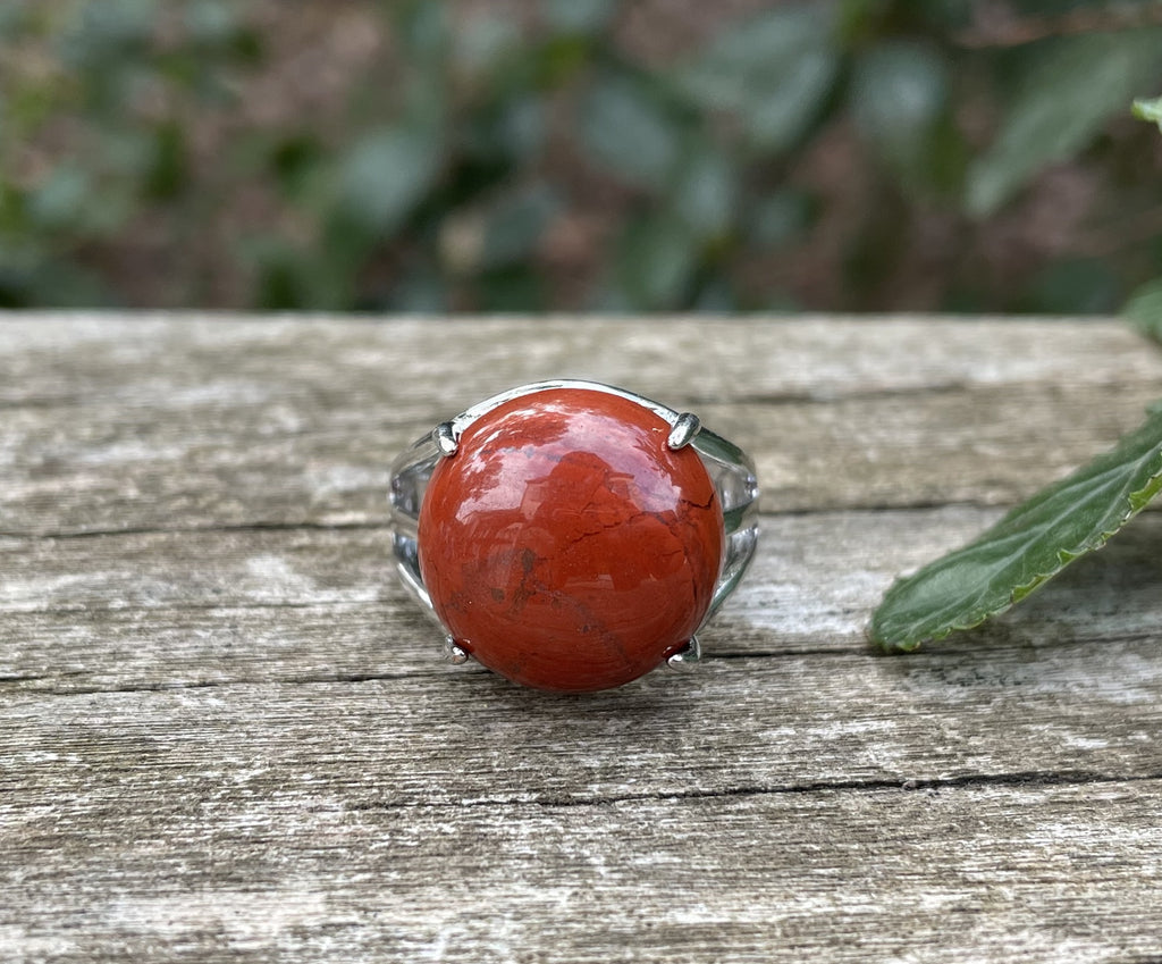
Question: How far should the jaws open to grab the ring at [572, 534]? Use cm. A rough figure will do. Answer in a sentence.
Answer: Side to side, the width of the ring at [572, 534] is about 2 cm.

